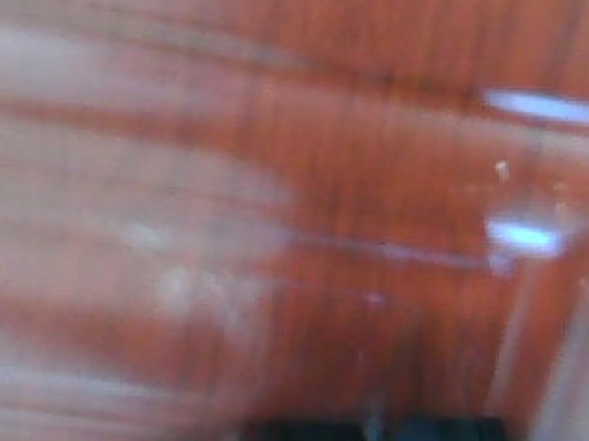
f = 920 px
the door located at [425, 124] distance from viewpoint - 10.2 cm
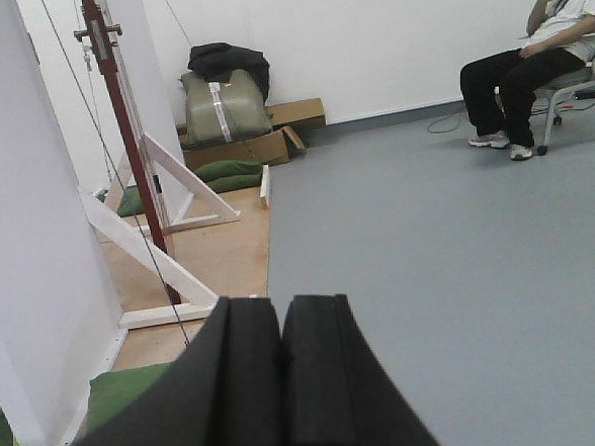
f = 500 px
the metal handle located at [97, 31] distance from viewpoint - 143.3 cm
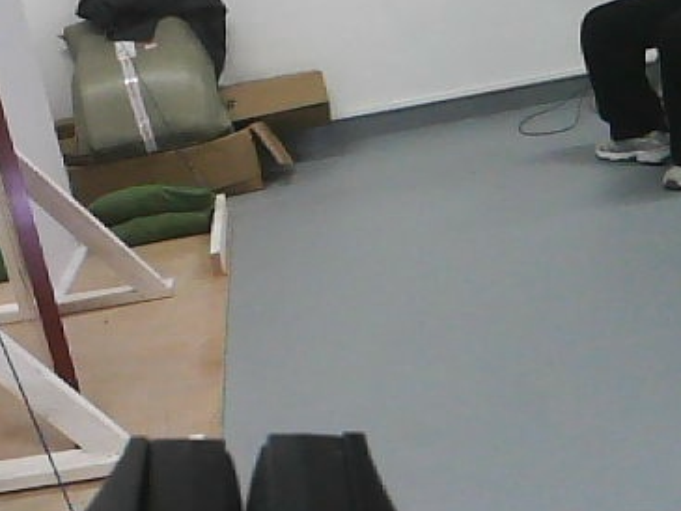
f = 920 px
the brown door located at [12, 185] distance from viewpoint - 172.1 cm
